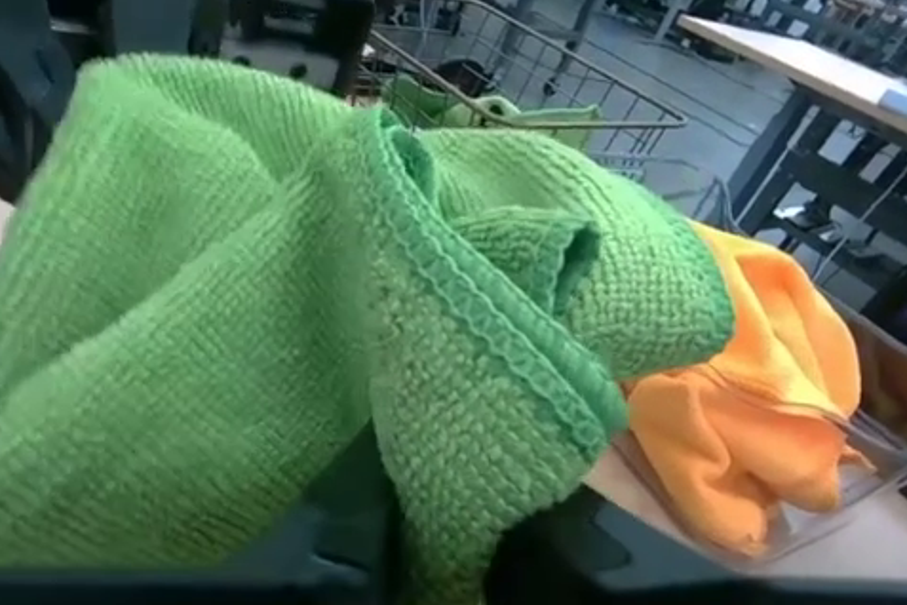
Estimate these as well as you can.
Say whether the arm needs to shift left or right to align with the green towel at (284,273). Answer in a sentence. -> For alignment with the green towel at (284,273), the direction of travel is left.
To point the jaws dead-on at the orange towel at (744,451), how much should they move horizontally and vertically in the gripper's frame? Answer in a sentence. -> For the TCP to aim directly at the orange towel at (744,451), the required in-plane correction is 177mm to the right and 111mm down.
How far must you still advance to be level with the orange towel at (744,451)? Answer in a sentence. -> Only counting the approach direction, the orange towel at (744,451) is forward of the fingertip plane by 178mm.
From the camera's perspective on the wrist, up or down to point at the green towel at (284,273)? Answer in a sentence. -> For the jaws to point directly at the green towel at (284,273), the camera frame direction is up.
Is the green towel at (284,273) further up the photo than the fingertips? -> Yes.
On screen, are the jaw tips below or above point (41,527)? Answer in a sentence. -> In the image, the jaw tips are above point (41,527).
